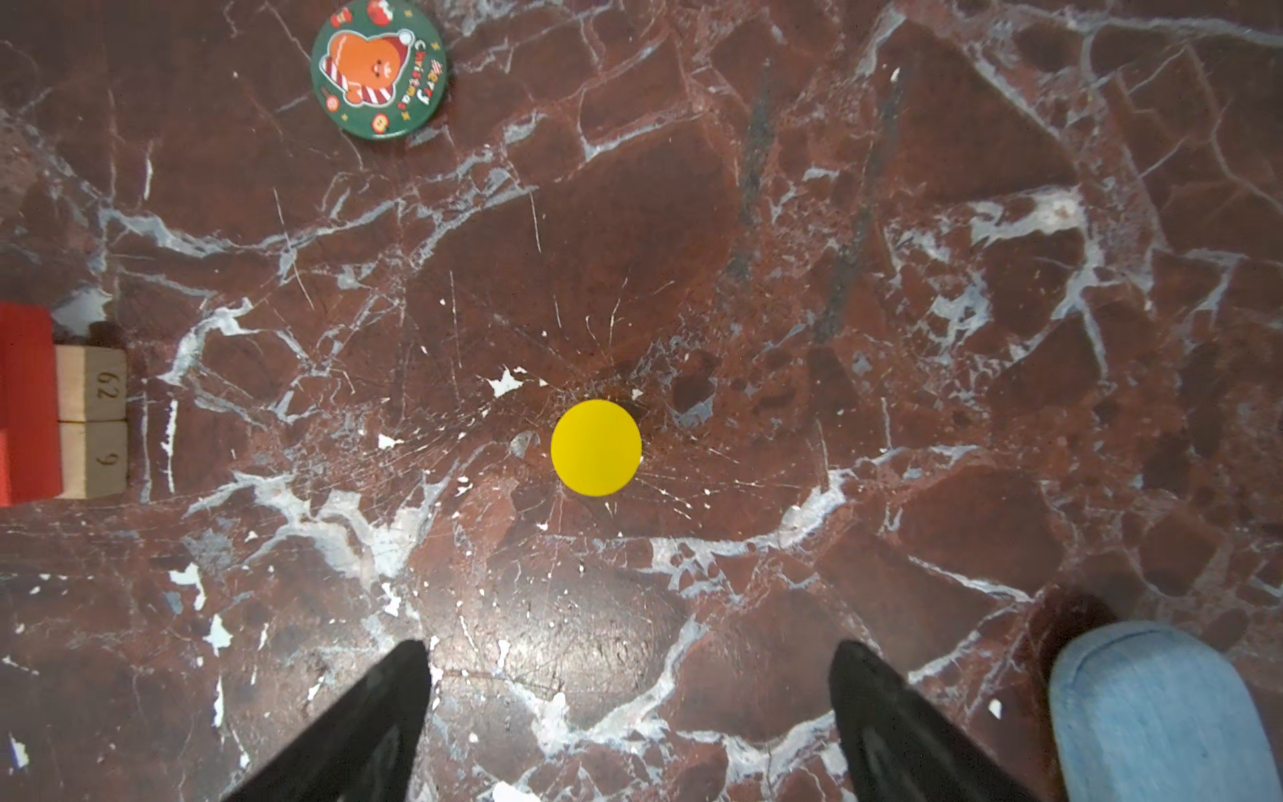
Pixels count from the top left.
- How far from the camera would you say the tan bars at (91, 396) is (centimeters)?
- It's roughly 15.8 cm from the lens.
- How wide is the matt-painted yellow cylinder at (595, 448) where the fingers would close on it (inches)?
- 1.2 in
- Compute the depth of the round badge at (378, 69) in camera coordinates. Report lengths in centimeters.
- That's 16.4 cm.
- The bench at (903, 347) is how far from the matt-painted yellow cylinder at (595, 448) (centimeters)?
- Just about 13.5 cm.
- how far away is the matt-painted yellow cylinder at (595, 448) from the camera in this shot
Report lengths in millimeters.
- That's 150 mm.
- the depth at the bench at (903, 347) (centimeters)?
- 18.7 cm, roughly.
